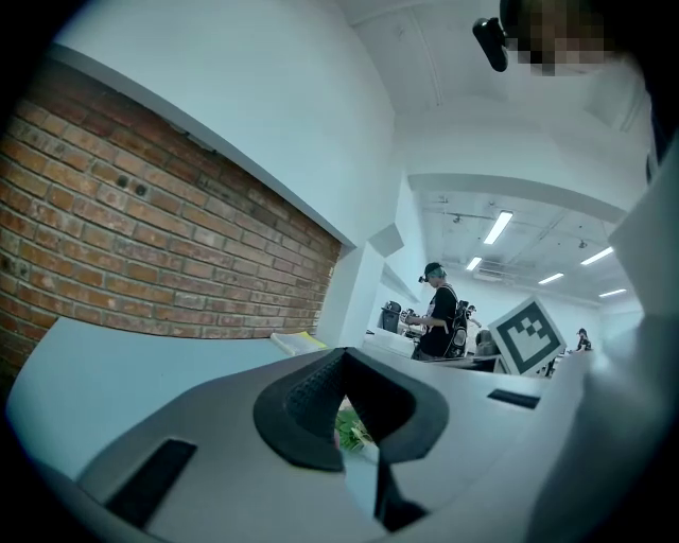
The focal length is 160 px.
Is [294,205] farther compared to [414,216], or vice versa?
[414,216]

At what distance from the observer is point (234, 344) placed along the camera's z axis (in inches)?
22.19

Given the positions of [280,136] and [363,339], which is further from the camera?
[363,339]

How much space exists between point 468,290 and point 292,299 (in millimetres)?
5579

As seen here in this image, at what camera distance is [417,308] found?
461.1 cm

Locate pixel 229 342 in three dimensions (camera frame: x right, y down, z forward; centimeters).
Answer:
(-47.5, 31.0, 56.2)

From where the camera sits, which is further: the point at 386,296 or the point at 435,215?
the point at 435,215

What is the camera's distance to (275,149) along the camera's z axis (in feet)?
1.57

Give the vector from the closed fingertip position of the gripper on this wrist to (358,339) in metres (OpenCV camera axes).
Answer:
(0.118, 0.504, 1.079)

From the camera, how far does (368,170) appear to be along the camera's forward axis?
1.03 metres

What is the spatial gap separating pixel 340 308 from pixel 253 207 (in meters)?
0.77

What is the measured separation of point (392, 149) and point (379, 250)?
3.337ft

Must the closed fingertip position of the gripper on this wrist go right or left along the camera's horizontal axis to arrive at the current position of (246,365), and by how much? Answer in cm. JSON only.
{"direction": "left", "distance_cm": 34.3}

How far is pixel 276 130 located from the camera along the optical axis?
45.6 cm

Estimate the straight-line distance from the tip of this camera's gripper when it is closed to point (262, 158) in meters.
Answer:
0.62

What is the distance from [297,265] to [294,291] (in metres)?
0.14

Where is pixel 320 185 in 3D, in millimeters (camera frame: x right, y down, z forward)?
(-99, -396, 701)

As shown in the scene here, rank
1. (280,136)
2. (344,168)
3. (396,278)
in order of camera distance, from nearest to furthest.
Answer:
(280,136) < (344,168) < (396,278)

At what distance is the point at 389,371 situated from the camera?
2.92 inches

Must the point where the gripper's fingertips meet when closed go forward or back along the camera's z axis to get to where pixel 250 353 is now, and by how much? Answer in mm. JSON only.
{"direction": "forward", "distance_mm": 438}

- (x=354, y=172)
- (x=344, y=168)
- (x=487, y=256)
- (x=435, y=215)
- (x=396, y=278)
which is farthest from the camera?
(x=487, y=256)

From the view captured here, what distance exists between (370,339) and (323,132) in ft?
4.94

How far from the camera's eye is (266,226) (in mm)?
666

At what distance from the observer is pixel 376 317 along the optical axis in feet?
6.80

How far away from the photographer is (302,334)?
36.54 inches

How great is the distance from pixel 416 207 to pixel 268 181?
2.60 metres

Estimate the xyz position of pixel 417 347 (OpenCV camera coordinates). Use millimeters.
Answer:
(734, 766, 1386)
